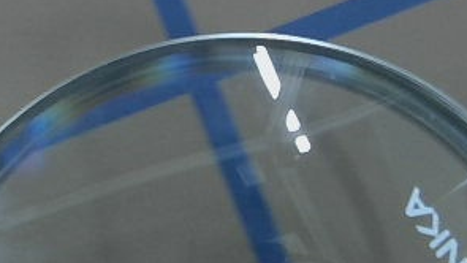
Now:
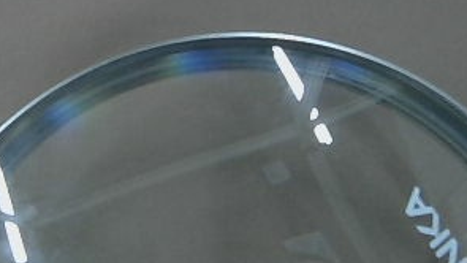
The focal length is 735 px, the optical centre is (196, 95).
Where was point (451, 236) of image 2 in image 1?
moved
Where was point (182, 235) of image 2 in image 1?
out of view
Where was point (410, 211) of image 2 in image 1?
moved
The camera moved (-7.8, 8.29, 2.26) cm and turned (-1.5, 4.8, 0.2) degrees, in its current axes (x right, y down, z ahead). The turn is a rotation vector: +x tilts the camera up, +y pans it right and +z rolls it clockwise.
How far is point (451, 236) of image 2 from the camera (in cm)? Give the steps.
In image 1: it moved, so can't triangulate
Estimated depth ≈ 19.8 cm
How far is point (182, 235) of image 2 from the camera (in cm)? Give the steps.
In image 1: out of view, so can't triangulate
Estimated depth ≈ 20.2 cm
